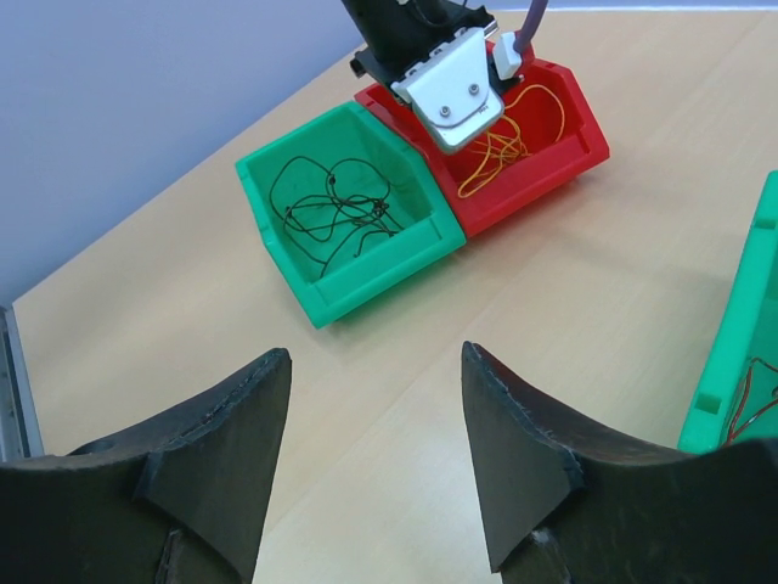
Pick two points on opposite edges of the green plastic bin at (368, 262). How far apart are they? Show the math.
Real size ≈ 12.3 cm
Edge pixels: (268, 251), (424, 162)
Size in pixels = sqrt((424 - 268)^2 + (251 - 162)^2) = 180 px
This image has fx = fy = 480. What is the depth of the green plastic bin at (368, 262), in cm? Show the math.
Depth = focal length * real size / size in pixels = 480 * 12.3 / 180 = 32.8 cm
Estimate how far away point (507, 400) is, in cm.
9.7
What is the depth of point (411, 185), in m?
0.347
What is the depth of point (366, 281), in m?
0.329
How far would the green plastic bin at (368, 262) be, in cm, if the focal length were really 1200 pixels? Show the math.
Depth = focal length * real size / size in pixels = 1200 * 12.3 / 180 = 82.0 cm
